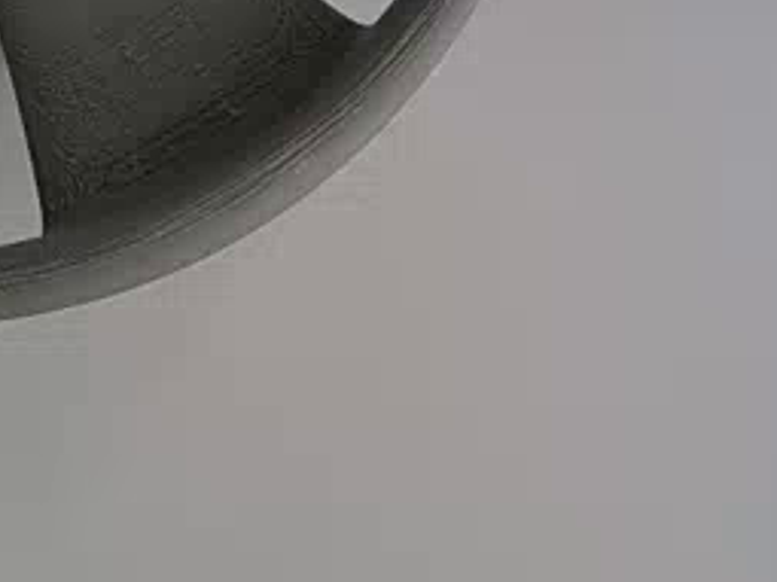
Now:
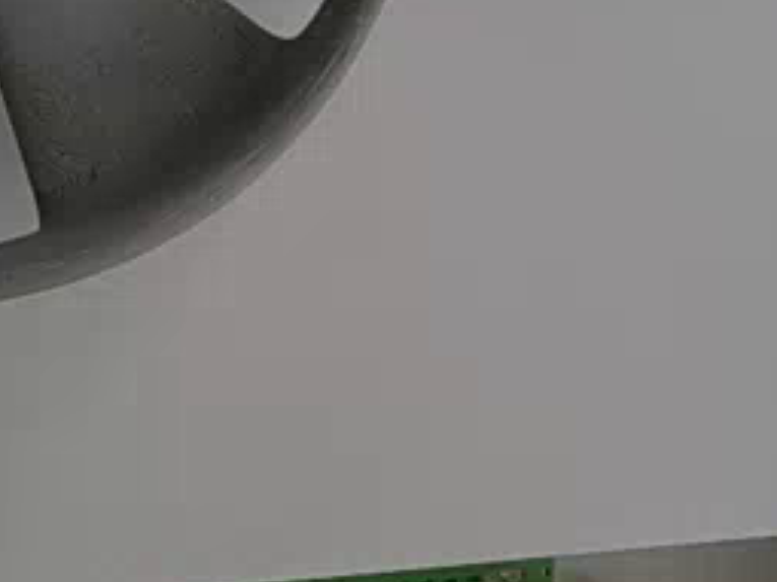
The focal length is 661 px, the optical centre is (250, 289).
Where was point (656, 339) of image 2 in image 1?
[655, 429]
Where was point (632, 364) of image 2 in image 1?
[629, 450]
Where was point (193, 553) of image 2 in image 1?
[201, 580]
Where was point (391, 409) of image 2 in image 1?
[392, 469]
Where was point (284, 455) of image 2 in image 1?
[290, 501]
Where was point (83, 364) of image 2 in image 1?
[120, 401]
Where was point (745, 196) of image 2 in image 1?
[751, 300]
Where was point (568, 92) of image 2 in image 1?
[577, 193]
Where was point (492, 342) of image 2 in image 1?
[491, 417]
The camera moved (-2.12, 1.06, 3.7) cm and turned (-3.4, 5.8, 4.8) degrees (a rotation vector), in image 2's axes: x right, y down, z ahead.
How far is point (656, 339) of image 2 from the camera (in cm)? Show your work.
Same point in image 1: (655, 429)
Lens distortion: small
Corrected for the turn = (655, 429) rotated by (3.4, -5.8, -4.8) degrees = (573, 353)
Shift in x = 573 - 656 = -83 px
Pixels from centre = 573 - 250 = 323 px
Depth = (focal length * move right - pixels from centre * move ahead) / shift = (661 * (-2.12) - 323 * 3.7) / (-83) = (-1401.32 - 1195.1) / (-83) = -2596.42 / (-83) = 31.3 cm
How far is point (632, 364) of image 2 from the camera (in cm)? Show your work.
Same point in image 1: (629, 450)
Lens distortion: small
Corrected for the turn = (629, 450) rotated by (3.4, -5.8, -4.8) degrees = (551, 375)
Shift in x = 551 - 632 = -81 px
Pixels from centre = 551 - 250 = 301 px
Depth = (focal length * move right - pixels from centre * move ahead) / shift = (661 * (-2.12) - 301 * 3.7) / (-81) = (-1401.32 - 1113.7) / (-81) = -2515.02 / (-81) = 31.0 cm
